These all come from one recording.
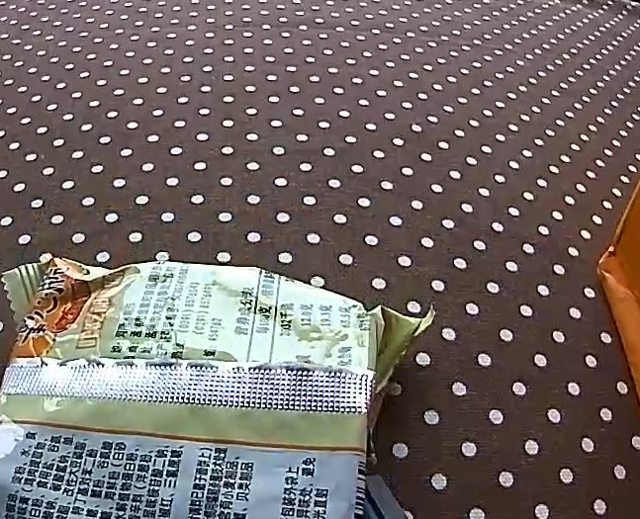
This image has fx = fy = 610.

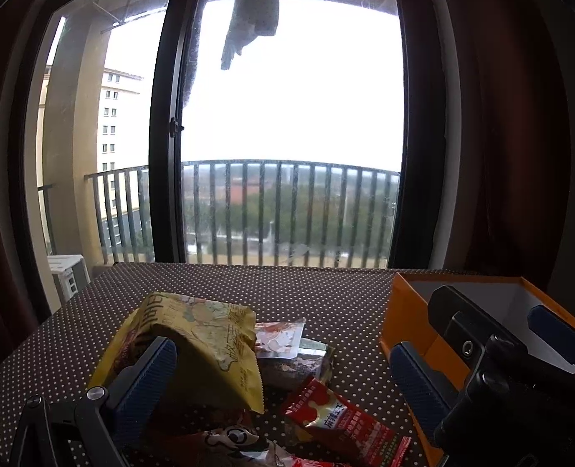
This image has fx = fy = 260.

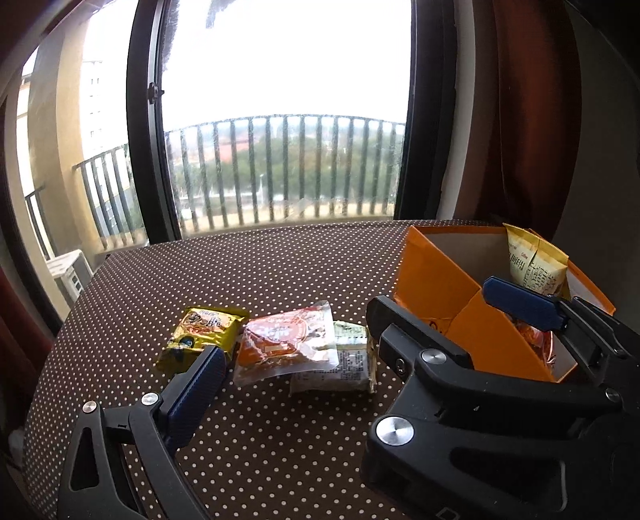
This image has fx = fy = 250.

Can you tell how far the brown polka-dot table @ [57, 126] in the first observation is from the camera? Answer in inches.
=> 8.4 in.
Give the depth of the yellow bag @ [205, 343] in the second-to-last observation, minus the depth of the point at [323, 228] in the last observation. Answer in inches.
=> -13.2 in.
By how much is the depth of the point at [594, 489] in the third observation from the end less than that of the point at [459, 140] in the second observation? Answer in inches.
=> 17.8 in.
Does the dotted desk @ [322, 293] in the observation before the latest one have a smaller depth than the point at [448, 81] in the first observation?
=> No.
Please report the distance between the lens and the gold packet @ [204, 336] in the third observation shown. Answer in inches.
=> 8.9 in.
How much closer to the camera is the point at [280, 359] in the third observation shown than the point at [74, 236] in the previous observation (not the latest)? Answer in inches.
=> 67.1 in.
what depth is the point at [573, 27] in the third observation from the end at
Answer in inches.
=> 12.7 in.
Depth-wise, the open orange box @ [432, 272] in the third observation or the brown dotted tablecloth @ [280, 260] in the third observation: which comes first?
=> The open orange box.
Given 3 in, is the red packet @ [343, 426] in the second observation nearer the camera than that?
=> No.
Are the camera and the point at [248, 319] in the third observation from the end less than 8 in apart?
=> Yes.
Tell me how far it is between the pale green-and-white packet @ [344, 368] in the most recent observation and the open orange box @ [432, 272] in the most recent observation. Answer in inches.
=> 5.2 in.
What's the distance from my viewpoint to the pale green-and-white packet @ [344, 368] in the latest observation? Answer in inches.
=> 8.9 in.
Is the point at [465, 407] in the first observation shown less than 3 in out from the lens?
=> No.
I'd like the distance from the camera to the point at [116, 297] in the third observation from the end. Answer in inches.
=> 4.8 in.
